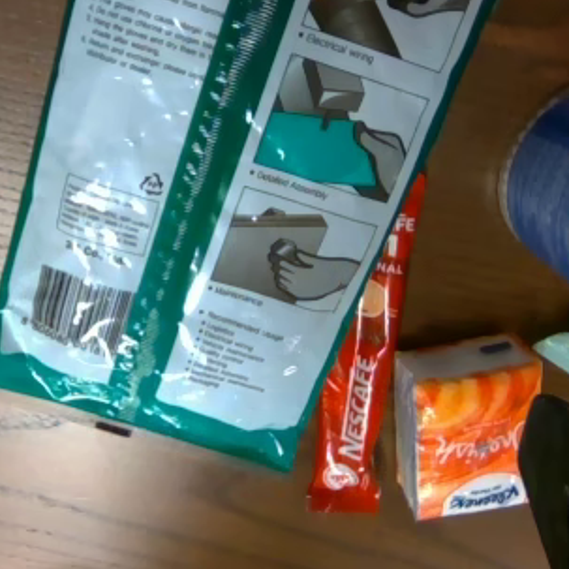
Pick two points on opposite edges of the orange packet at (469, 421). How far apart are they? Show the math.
Real size ≈ 7.3 cm
Edge pixels: (466, 342), (474, 511)
Size in the image = sqrt((474 - 466)^2 + (511 - 342)^2) = 169 px
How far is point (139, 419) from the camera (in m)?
0.256
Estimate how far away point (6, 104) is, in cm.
22.4
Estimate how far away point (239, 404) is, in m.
0.249
